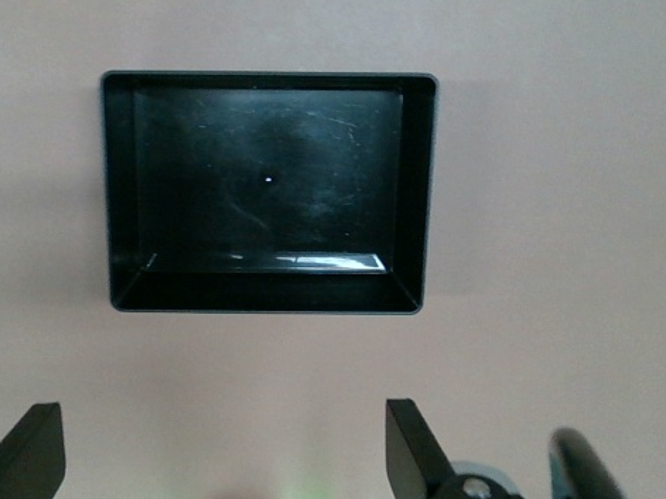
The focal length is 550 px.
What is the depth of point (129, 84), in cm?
57.5
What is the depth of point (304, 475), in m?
0.715
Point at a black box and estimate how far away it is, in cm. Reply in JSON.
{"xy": [267, 192], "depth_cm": 63.8}
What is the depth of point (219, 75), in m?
0.548
